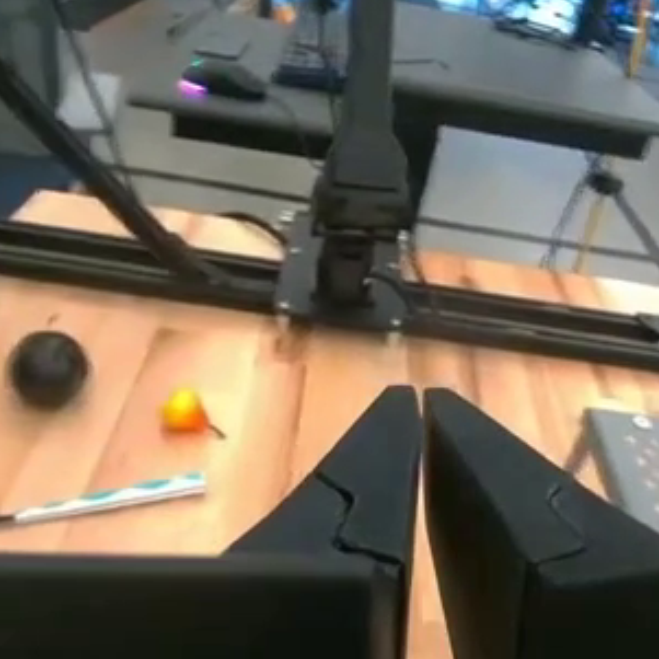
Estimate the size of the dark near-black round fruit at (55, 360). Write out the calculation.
Physical size: about 5.5 cm
Endpoints: (20, 396), (75, 341)
Size in pixels = sqrt((75 - 20)^2 + (396 - 341)^2) = 78 px
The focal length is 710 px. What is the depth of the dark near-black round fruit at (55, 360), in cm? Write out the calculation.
Distance = focal length * physical size / size in pixels = 710 * 5.5 / 78 = 50.1 cm
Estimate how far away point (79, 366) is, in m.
0.54
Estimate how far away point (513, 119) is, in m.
0.98
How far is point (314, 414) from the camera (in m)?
0.59
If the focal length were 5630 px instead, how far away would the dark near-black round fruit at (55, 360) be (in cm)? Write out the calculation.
Distance = focal length * physical size / size in pixels = 5630 * 5.5 / 78 = 397.0 cm
